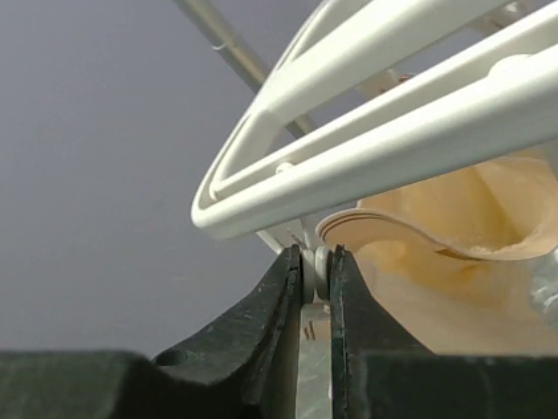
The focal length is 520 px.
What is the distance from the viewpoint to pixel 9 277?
577 mm

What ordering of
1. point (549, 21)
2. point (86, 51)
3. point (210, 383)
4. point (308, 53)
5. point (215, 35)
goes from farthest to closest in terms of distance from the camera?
point (86, 51), point (215, 35), point (308, 53), point (549, 21), point (210, 383)

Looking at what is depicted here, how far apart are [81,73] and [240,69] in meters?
0.251

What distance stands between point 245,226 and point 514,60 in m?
0.096

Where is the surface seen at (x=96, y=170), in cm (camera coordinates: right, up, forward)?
(-20.0, 4.3, 59.8)

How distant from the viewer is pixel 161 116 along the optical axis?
0.620 meters

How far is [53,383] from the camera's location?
0.114 feet

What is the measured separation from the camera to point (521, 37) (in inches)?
3.44

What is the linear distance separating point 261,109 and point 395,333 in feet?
0.400

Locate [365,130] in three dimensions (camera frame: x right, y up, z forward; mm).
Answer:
(21, 19, 122)

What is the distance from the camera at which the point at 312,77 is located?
16.7 centimetres

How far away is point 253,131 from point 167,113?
456 mm

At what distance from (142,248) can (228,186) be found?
49.6 centimetres

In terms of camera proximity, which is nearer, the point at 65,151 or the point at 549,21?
the point at 549,21

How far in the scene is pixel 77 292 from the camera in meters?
0.615

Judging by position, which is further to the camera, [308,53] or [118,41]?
[118,41]

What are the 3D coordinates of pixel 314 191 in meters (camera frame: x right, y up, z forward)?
(0.009, 0.004, 0.127)

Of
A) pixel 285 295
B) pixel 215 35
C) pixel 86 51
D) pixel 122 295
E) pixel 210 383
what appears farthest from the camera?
pixel 122 295

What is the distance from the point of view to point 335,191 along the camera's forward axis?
0.123m

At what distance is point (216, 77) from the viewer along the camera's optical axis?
25.33 inches

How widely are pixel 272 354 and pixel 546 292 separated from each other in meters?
0.522

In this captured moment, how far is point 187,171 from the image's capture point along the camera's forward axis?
651 mm

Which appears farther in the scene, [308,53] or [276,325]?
[308,53]
